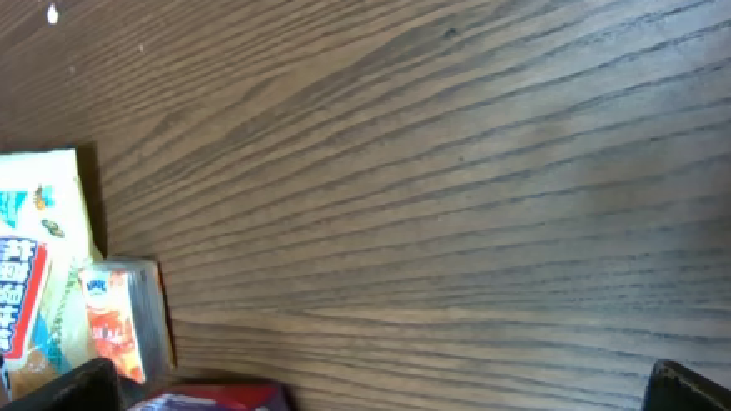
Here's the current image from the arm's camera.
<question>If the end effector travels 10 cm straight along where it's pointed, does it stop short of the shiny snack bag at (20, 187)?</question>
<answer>yes</answer>
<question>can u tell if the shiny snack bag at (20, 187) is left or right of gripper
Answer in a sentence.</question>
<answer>For alignment with the shiny snack bag at (20, 187), the direction of travel is left.</answer>
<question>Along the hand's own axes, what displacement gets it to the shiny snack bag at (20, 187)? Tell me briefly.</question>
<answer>Go 23.7 cm left, 7.1 cm down and 24.7 cm forward.</answer>
